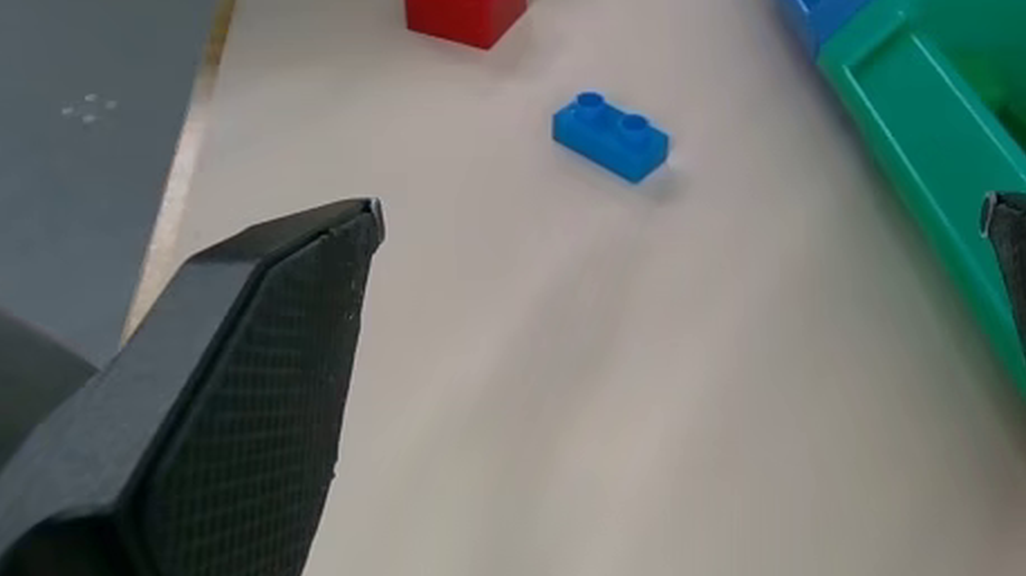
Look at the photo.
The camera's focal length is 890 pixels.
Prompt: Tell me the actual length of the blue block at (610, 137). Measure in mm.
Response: About 34 millimeters, I think.

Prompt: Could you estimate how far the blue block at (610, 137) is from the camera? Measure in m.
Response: 0.252 meters or so.

